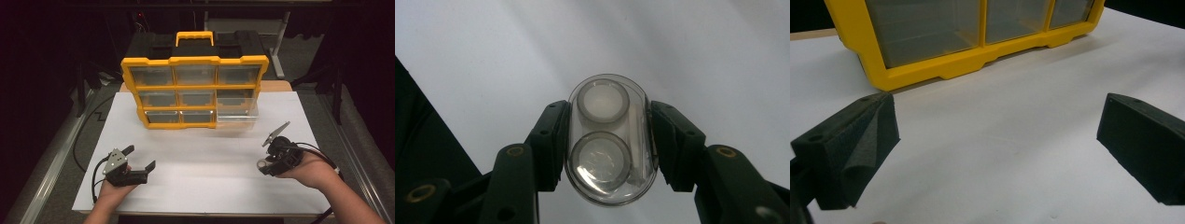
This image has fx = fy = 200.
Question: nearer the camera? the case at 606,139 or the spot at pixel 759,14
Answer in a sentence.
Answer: The case at 606,139 is nearer the lens.

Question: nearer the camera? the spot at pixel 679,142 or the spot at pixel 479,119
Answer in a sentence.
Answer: The spot at pixel 679,142 is nearer the lens.

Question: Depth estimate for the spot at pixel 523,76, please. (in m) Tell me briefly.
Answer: 0.176 m or so.

